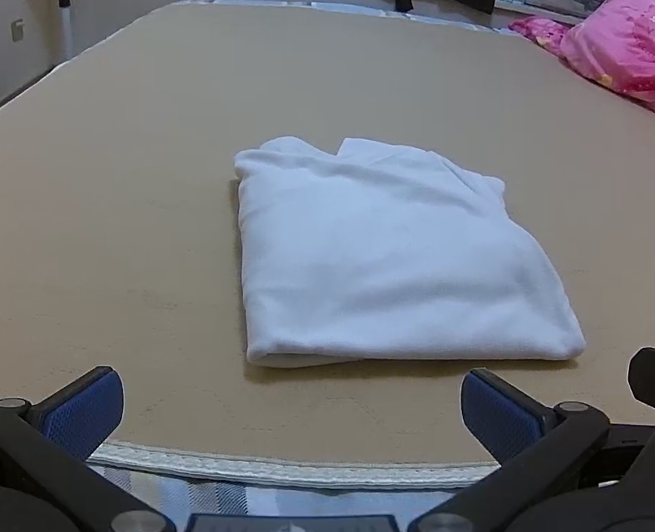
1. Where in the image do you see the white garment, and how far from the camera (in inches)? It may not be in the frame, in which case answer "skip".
(391, 262), 14.7 inches
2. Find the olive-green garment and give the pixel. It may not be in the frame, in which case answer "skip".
skip
